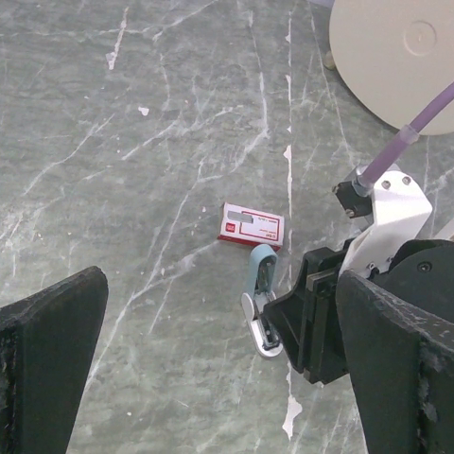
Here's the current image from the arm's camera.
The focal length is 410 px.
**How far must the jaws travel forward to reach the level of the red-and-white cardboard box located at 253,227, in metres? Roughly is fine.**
0.20 m ahead.

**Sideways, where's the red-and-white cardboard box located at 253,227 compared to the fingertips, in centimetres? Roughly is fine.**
I'd say 2 cm to the right.

